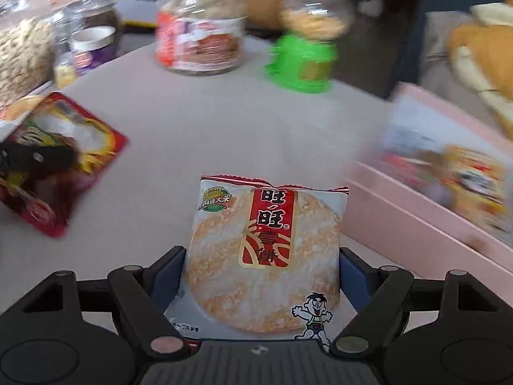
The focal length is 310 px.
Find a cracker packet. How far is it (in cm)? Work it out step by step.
Position in the image: (260, 271)
Edges: (186, 255), (338, 266)
Span in the image = sqrt((338 - 186)^2 + (266 - 255)^2) = 152 px
Real span: about 5.6 cm
Distance from the camera = focal length * real span / span in the image = 310 * 5.6 / 152 = 11.4 cm
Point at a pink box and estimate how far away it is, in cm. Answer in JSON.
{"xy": [387, 216], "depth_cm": 21.3}
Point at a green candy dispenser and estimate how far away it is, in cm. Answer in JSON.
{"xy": [317, 12], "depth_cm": 34.4}
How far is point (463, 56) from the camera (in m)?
0.807
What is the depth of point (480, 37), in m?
0.744
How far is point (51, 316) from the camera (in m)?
0.056
